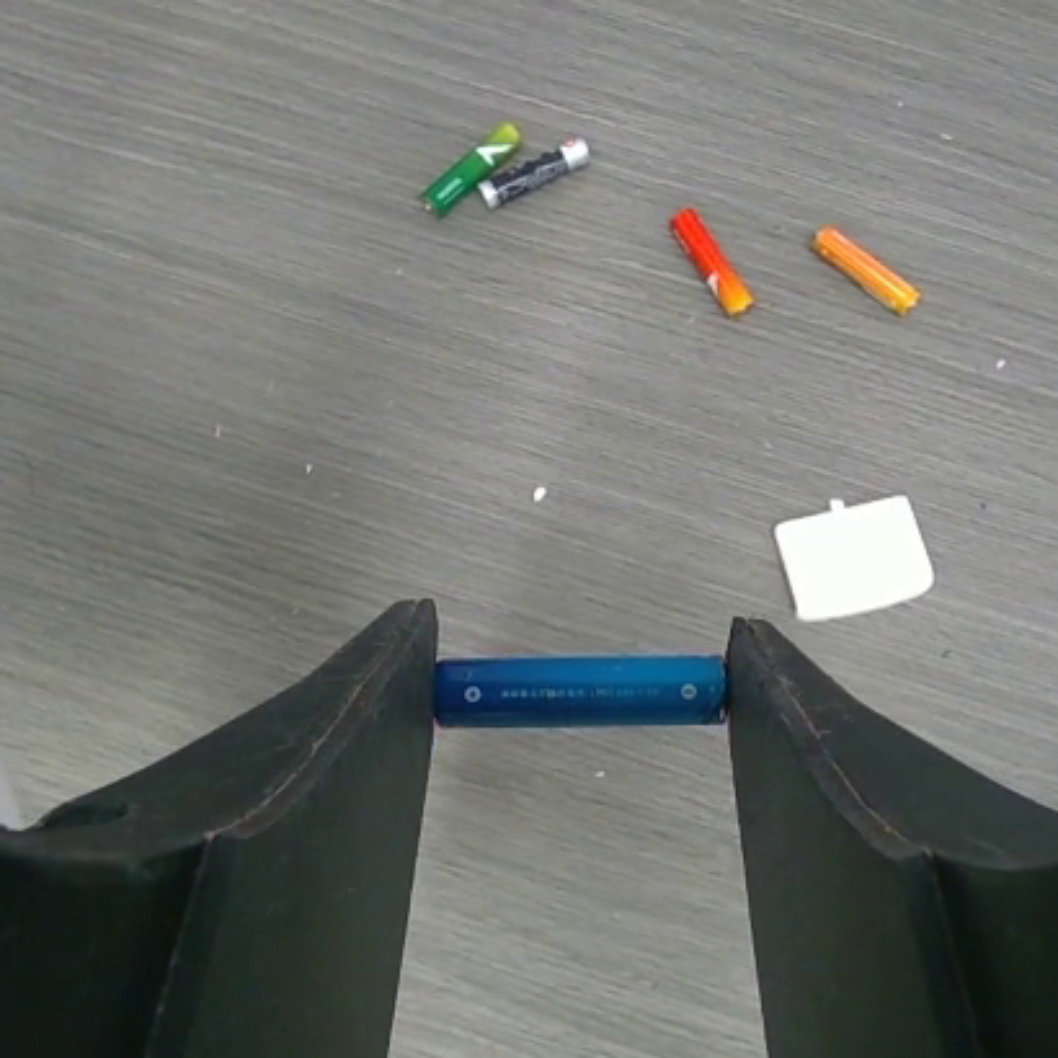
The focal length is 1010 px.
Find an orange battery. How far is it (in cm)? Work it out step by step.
Pixel: (690, 233)
Endpoints: (679, 212), (741, 310)
Span in pixels = sqrt((741 - 679)^2 + (310 - 212)^2) = 116 px
Real span ≈ 4.2 cm
Depth = focal length * real span / span in pixels = 1010 * 4.2 / 116 = 36.6 cm
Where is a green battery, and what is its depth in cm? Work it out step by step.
Pixel: (489, 156)
Endpoints: (430, 207), (518, 128)
Span in pixels = sqrt((518 - 430)^2 + (207 - 128)^2) = 118 px
Real span ≈ 4.3 cm
Depth = focal length * real span / span in pixels = 1010 * 4.3 / 118 = 36.8 cm
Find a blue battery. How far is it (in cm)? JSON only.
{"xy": [496, 692], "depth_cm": 14.4}
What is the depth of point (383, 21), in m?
0.380
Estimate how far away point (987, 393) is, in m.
0.360
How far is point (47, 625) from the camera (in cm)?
33.6
